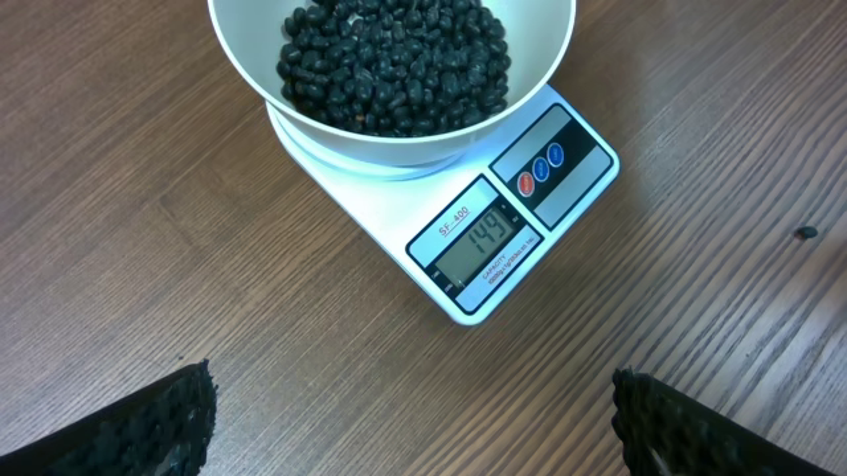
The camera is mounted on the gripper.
depth of the display at pixel <471, 251>
Measure in centimetres. Round it. 25
How long does the display at pixel <471, 251> measure from end to end, in centimetres? Round it. 5
Give your best guess for how wide the display at pixel <471, 251> is. Measure in centimetres. Round it. 2
The display at pixel <471, 251> from the scale at pixel <466, 216>, distance, in centimetres? Round it. 2
